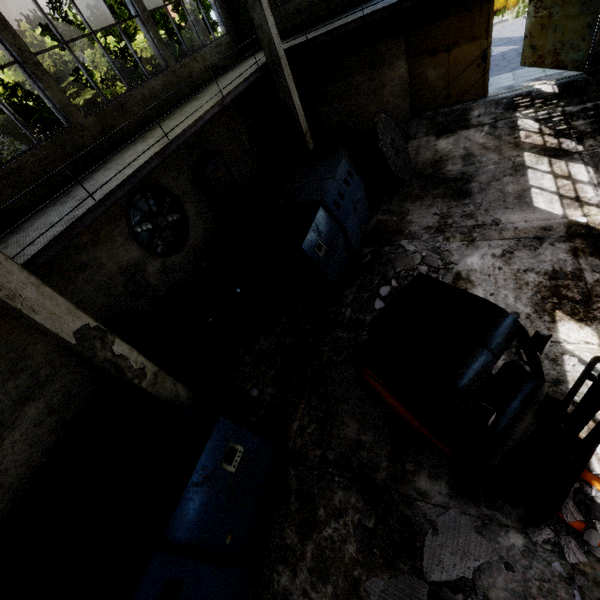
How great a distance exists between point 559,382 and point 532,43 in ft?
45.2

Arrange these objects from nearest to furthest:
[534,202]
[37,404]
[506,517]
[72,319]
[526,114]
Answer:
1. [506,517]
2. [72,319]
3. [37,404]
4. [534,202]
5. [526,114]

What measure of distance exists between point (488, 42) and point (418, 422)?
43.1ft

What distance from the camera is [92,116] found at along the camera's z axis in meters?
7.51

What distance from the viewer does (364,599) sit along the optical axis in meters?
3.81

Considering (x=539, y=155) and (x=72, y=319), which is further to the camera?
(x=539, y=155)

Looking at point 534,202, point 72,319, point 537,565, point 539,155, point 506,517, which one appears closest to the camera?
point 537,565

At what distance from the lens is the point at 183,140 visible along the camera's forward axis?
23.2 feet

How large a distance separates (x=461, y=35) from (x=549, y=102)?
3809 mm

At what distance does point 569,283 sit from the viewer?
557 cm

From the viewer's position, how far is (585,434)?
4.10 m

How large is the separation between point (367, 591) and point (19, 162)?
977 centimetres

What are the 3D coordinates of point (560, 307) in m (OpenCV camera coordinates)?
(4.64, 0.13, 5.35)

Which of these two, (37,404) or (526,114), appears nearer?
(37,404)

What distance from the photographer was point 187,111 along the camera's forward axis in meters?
8.55

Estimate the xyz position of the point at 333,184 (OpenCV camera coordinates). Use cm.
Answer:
(83, -289, 750)

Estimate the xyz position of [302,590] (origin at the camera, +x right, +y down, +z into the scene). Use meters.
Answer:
(0.03, 3.94, 4.07)

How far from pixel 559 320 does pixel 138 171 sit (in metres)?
8.30

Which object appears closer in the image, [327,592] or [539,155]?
[327,592]

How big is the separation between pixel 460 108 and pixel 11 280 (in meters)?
14.6

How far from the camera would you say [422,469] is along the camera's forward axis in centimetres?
449

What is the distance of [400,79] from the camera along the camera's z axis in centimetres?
1167

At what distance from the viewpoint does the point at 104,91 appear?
11977 mm
